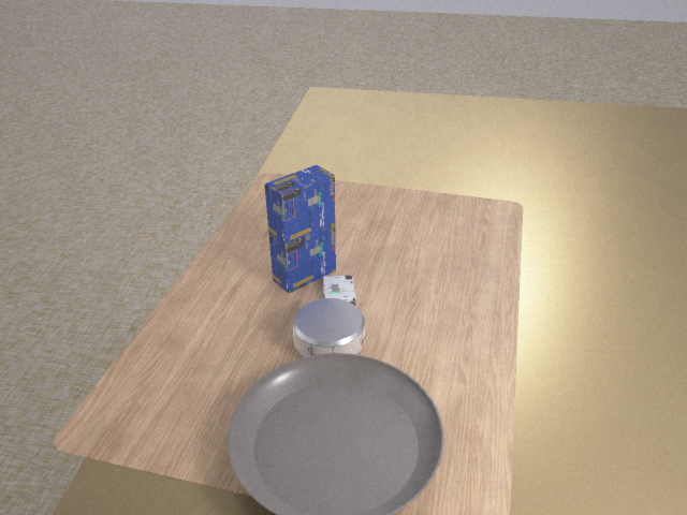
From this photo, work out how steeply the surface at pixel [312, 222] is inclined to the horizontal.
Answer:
90°
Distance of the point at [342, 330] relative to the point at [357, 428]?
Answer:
12.0 cm
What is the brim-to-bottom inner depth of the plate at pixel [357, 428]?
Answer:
2.1 cm
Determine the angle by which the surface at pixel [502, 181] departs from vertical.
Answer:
90°
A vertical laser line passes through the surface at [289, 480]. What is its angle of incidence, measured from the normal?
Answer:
0°
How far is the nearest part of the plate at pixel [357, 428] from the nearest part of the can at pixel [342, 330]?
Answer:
0.6 cm
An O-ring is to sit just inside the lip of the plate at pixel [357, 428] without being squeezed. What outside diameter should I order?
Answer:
20.4 cm
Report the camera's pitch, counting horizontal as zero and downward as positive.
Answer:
35°
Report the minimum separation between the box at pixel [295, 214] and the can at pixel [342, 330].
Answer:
6.3 cm
